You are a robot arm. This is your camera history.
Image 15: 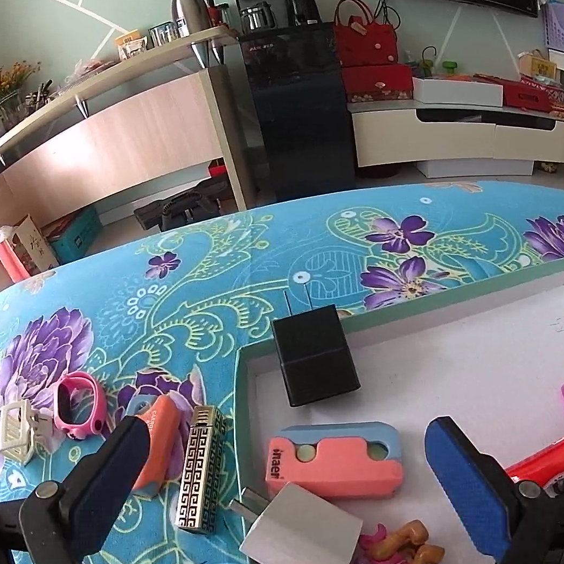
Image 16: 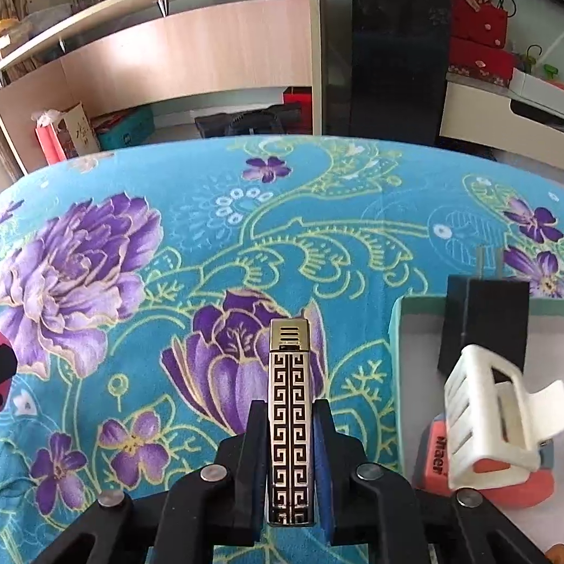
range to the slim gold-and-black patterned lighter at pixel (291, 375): 4.7 in
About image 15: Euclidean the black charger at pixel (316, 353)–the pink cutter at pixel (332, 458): 2.3 in
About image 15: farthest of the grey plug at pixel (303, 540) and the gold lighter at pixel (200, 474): the gold lighter
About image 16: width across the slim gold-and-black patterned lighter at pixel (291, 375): 0.6 in
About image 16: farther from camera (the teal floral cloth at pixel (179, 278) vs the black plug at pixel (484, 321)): the teal floral cloth
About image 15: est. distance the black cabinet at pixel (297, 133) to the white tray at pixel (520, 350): 44.1 in
